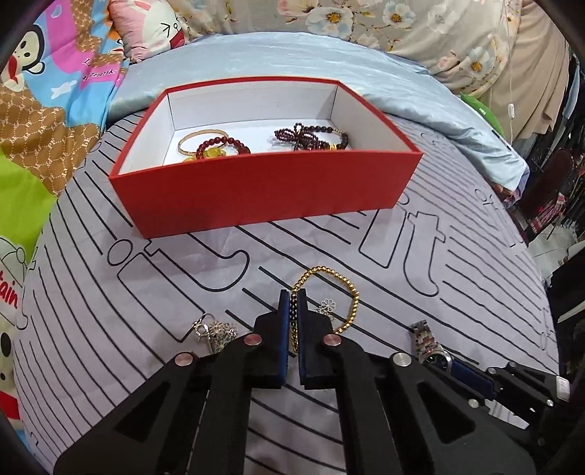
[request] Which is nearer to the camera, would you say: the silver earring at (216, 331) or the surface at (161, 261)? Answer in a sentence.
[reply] Between the silver earring at (216, 331) and the surface at (161, 261), the one closer to the camera is the silver earring at (216, 331).
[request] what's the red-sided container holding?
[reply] bracelets
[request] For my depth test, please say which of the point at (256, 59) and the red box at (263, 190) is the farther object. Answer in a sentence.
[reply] In this photo, of the point at (256, 59) and the red box at (263, 190), the more distant one is the point at (256, 59).
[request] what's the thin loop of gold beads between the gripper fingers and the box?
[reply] a beaded bracelet
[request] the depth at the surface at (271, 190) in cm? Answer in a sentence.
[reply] The surface at (271, 190) has a depth from the camera of 15cm.
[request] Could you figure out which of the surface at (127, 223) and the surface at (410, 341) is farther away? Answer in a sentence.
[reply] Comparing the surface at (127, 223) with the surface at (410, 341), the object at greater depth is the surface at (127, 223).
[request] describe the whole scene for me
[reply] A red and white open box with bracelets in it sits on a striped, patterned cloth surface. More small jewelry lies in front of it, near a black gripper. Fabric and cushions are piled up in the background.
